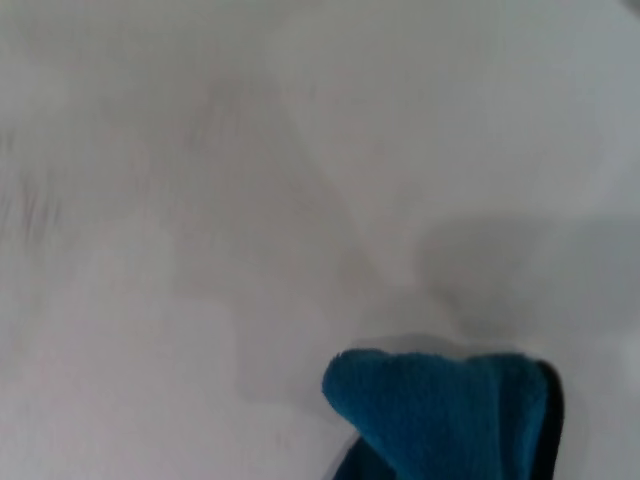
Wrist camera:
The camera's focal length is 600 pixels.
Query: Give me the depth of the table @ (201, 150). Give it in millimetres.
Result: 246 mm.
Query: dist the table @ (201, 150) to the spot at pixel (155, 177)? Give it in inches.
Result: I'd say 0.8 in.
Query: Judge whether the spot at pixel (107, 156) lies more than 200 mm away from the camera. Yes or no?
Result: Yes
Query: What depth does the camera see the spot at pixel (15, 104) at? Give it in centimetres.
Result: The spot at pixel (15, 104) sits about 23.8 cm away.
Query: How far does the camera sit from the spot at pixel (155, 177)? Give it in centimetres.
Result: About 24.0 cm from the camera.
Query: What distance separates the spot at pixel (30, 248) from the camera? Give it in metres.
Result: It's 0.227 m away.
